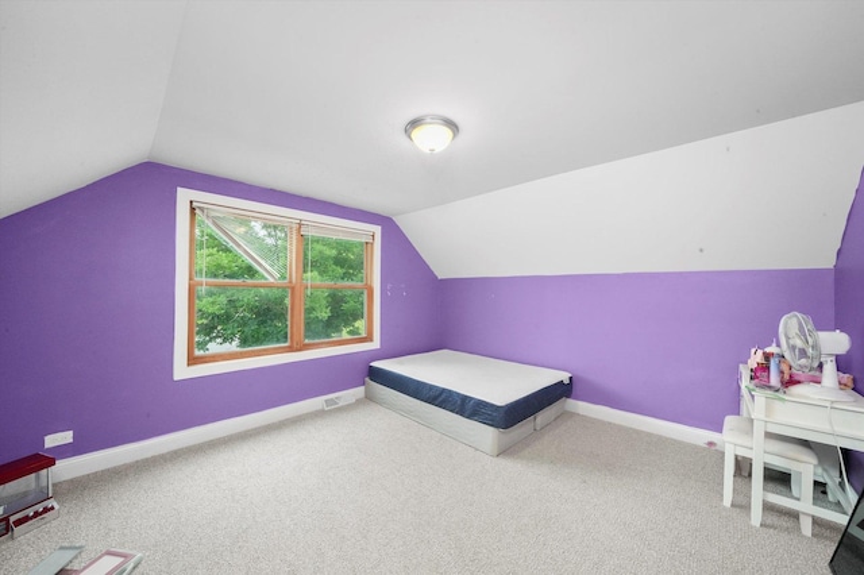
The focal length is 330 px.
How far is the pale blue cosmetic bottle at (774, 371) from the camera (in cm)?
189.5
